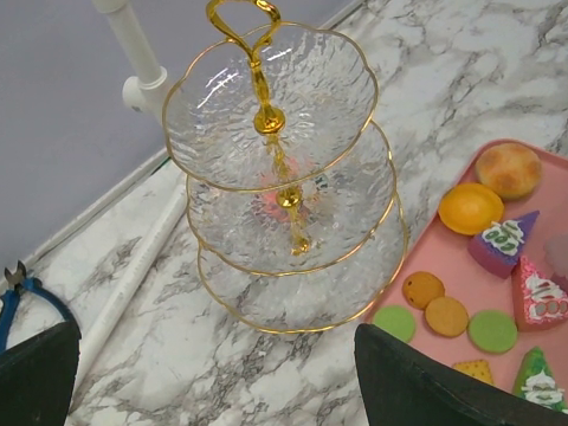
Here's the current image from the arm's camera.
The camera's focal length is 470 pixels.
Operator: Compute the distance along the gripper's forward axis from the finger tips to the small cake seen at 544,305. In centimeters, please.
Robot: I'd say 17.3cm.
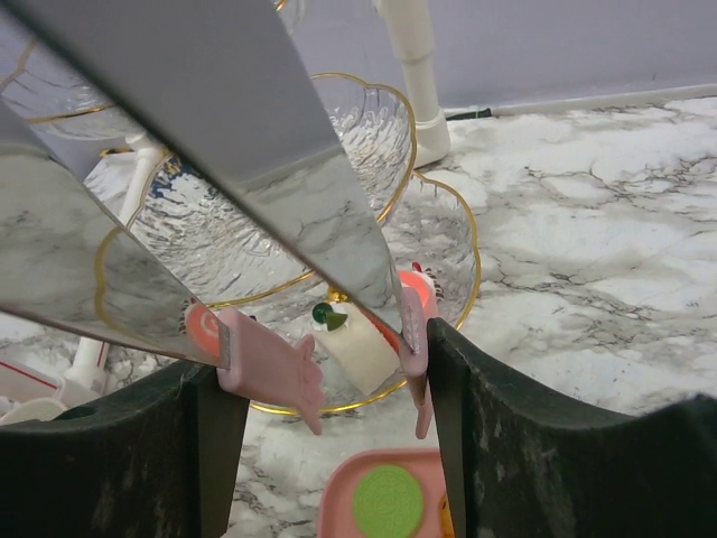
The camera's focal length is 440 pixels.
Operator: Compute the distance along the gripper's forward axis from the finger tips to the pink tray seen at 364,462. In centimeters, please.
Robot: I'd say 0.8cm.
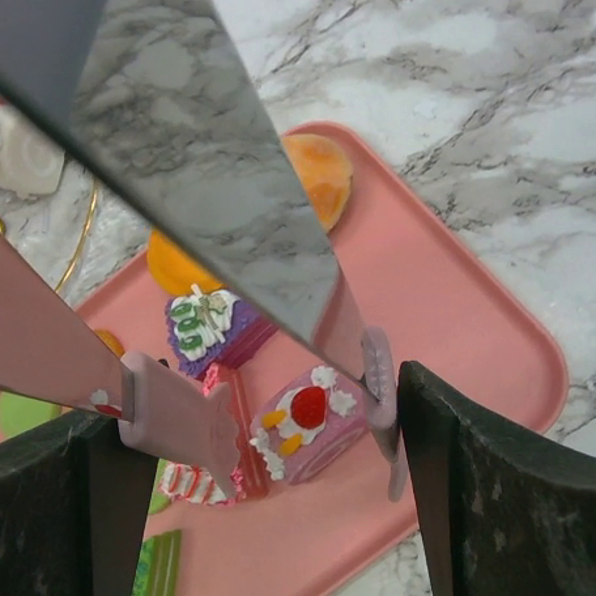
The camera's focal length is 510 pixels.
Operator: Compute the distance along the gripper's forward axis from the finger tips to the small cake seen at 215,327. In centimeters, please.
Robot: I'd say 8.3cm.
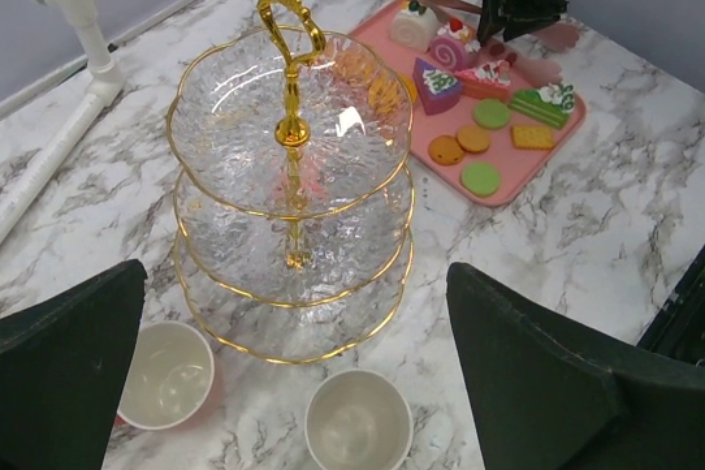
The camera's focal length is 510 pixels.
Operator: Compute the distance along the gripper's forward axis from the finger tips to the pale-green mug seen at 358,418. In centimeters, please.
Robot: I'd say 7.0cm.
